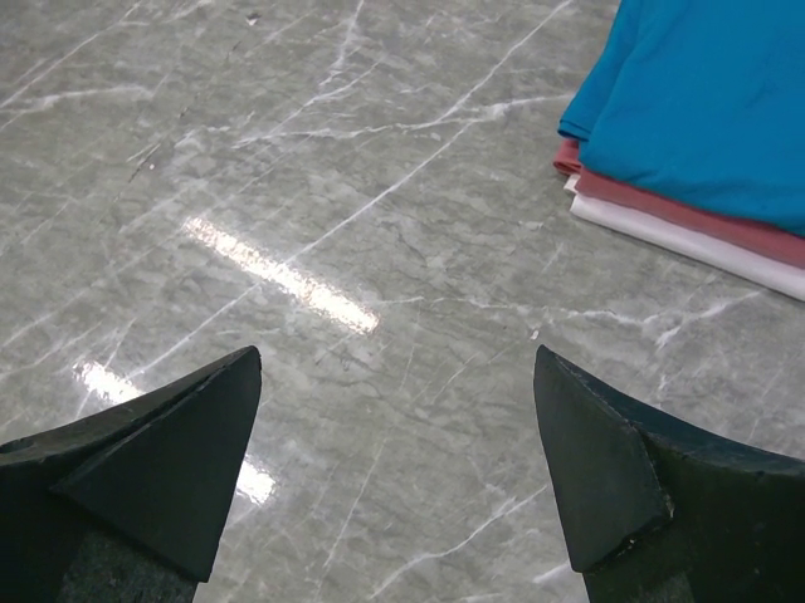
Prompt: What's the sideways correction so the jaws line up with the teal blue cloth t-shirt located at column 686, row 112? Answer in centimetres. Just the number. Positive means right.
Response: 17.7

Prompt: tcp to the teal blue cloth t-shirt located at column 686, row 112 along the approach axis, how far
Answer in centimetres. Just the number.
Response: 21.0

